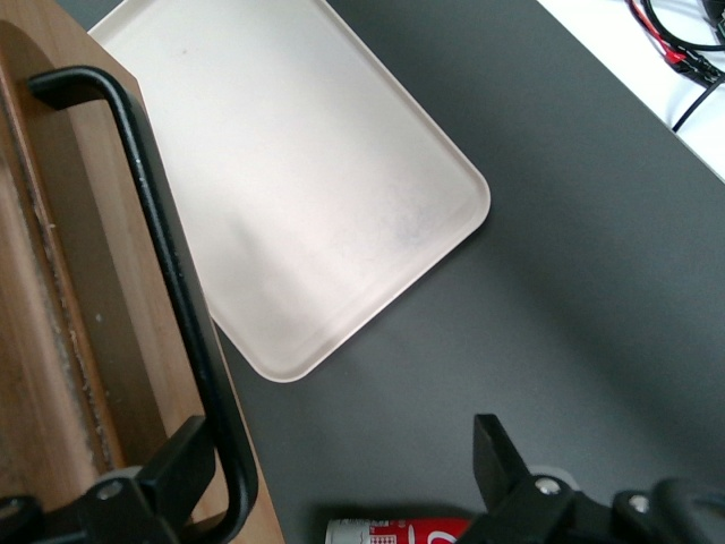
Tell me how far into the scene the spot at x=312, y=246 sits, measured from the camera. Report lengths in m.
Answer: About 0.399 meters from the camera.
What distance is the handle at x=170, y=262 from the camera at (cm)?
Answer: Estimated at 14.3 centimeters.
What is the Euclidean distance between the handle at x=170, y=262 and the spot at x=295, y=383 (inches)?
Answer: That's roughly 10.9 inches.
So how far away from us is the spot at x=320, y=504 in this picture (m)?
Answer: Somewhere near 0.395 meters.
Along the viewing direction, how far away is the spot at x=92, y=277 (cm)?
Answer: Looks like 15.7 centimeters.
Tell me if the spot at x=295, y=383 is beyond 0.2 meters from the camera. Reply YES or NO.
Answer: YES.
